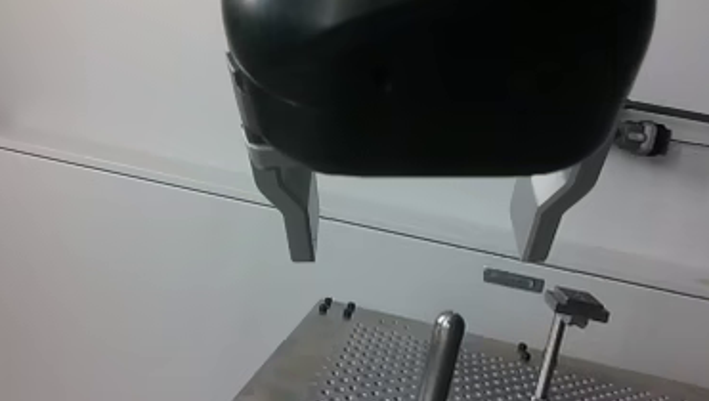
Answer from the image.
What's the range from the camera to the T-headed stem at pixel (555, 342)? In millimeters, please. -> 530
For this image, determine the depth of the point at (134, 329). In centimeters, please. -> 128.1
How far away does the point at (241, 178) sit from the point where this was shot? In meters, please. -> 1.355
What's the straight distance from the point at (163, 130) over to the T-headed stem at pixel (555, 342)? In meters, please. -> 1.206
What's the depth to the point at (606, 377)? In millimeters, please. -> 639
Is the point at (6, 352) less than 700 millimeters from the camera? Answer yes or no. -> no
